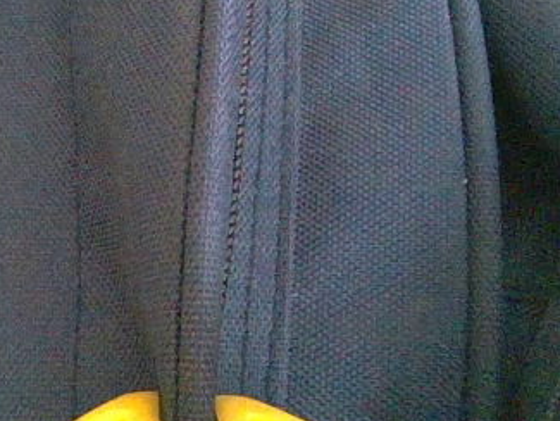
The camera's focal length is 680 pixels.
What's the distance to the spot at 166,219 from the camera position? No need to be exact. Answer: roughly 10 centimetres
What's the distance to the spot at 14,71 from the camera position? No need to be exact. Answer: roughly 12 centimetres
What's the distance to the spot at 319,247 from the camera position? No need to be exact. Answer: roughly 12 centimetres
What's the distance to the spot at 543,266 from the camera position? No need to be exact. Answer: roughly 15 centimetres
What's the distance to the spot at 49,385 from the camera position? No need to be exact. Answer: roughly 11 centimetres
